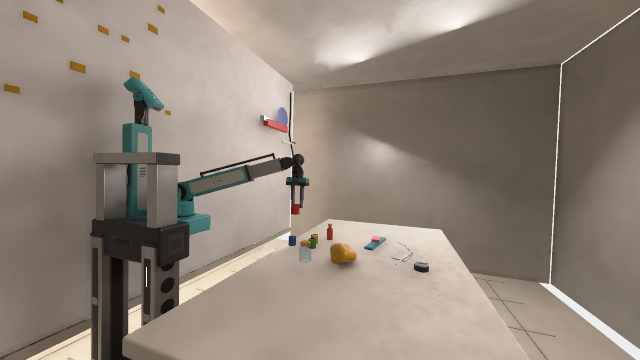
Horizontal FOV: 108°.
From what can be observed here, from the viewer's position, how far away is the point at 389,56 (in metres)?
2.676

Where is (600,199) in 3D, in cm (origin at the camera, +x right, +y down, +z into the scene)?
(256.5, 17.8, 215.0)

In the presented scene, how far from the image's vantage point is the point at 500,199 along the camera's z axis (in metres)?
2.962

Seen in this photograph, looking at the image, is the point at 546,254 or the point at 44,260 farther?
the point at 546,254

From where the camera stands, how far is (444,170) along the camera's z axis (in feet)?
10.396

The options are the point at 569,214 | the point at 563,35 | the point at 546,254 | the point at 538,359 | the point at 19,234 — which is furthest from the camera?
the point at 546,254

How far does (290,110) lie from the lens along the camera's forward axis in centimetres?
307.8

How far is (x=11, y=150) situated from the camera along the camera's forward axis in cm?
93.6

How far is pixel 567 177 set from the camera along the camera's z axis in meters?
2.595

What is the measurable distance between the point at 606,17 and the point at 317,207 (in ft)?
11.563

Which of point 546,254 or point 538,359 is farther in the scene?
point 546,254

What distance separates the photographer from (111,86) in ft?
4.083

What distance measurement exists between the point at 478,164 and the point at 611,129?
1126 millimetres

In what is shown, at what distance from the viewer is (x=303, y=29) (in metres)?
2.215

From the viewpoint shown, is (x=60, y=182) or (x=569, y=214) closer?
(x=60, y=182)

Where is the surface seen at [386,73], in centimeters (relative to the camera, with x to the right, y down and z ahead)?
(88.3, -141.5, 312.4)

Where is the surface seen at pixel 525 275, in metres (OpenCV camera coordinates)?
(2.524, 1.173, 2.889)

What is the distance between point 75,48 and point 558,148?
4.295 m

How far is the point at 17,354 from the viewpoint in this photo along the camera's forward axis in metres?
0.959

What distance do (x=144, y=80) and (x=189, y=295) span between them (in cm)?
199.8

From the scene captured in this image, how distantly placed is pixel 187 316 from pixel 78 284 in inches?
33.51

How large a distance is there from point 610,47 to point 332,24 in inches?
98.17

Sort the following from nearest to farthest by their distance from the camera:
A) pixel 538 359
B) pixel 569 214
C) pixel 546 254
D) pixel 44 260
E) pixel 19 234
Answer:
pixel 19 234 → pixel 44 260 → pixel 538 359 → pixel 569 214 → pixel 546 254
